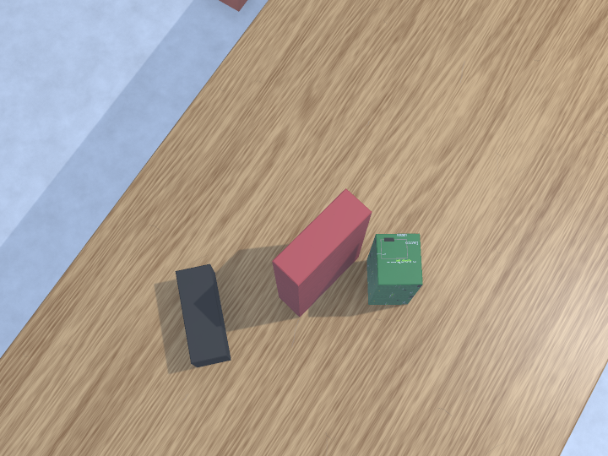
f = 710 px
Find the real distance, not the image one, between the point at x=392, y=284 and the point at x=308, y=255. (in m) around 0.099m
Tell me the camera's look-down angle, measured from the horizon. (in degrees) around 74°
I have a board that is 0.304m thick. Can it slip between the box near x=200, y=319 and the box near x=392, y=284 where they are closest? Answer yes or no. no
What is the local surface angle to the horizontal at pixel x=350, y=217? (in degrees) around 0°
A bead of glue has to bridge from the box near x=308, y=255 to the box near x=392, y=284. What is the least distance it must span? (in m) around 0.009m
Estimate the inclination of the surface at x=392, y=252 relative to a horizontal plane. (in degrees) around 0°
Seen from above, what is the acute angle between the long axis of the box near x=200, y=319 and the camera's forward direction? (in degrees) around 12°
